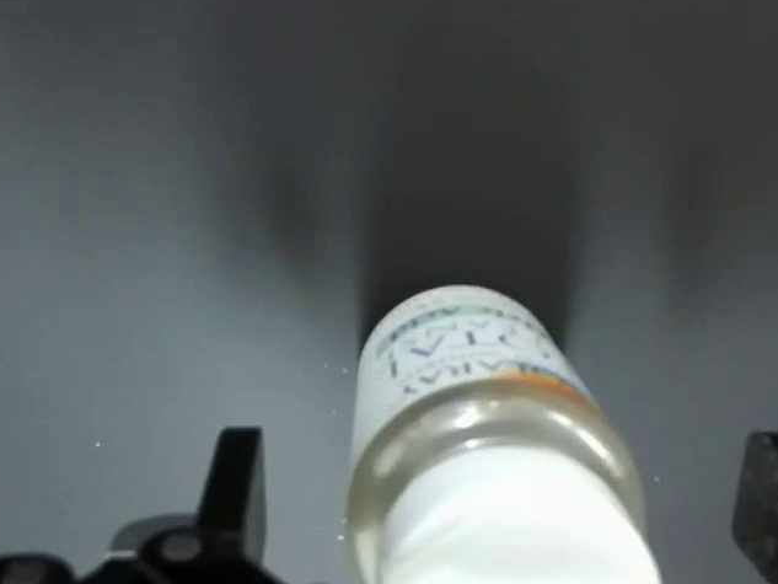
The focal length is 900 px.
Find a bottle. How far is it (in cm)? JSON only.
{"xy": [495, 509], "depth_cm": 13.0}
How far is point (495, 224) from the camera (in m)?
0.215
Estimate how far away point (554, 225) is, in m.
0.215
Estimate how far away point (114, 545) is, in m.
0.241
